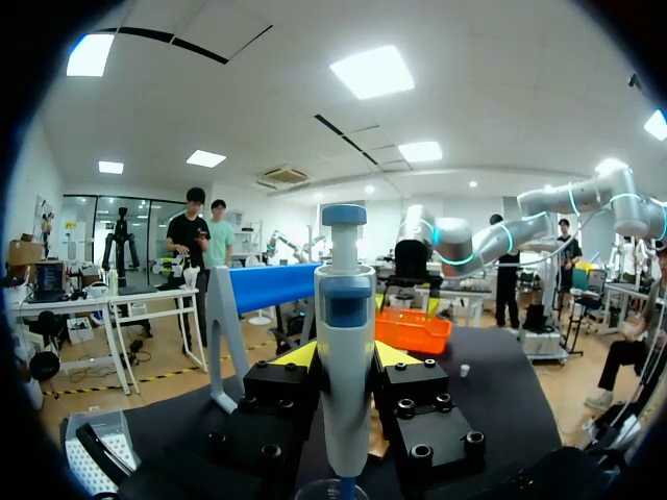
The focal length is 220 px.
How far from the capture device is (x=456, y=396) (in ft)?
1.18

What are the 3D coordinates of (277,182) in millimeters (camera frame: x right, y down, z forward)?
(-1467, -1728, 4542)

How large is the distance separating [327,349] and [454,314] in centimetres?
346.2

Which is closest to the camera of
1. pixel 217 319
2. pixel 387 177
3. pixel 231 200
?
pixel 217 319

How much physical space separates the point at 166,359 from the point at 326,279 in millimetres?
2427

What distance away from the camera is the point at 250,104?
5.832ft

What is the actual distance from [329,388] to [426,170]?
4.21 m

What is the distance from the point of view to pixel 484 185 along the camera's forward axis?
3825 mm

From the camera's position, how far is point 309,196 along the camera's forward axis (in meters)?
5.50

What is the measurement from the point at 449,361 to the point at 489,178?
13.905 feet

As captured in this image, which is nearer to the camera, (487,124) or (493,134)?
(487,124)

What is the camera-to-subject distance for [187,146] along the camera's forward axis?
2349 millimetres

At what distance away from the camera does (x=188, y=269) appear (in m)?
1.43

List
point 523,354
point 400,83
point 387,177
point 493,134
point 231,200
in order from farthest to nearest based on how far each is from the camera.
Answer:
point 231,200 → point 387,177 → point 493,134 → point 400,83 → point 523,354

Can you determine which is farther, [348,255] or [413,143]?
[413,143]

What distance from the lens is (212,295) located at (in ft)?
0.91

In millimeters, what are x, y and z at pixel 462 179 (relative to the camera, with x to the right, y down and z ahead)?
(2312, -1588, 3687)

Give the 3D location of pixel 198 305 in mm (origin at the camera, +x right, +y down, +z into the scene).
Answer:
(-1564, 485, 1977)

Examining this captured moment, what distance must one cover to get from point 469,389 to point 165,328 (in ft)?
10.90

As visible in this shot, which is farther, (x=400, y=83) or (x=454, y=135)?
(x=454, y=135)

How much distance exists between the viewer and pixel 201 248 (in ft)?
6.19

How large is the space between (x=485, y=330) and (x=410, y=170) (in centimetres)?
368.0

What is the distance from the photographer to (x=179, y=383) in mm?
1207
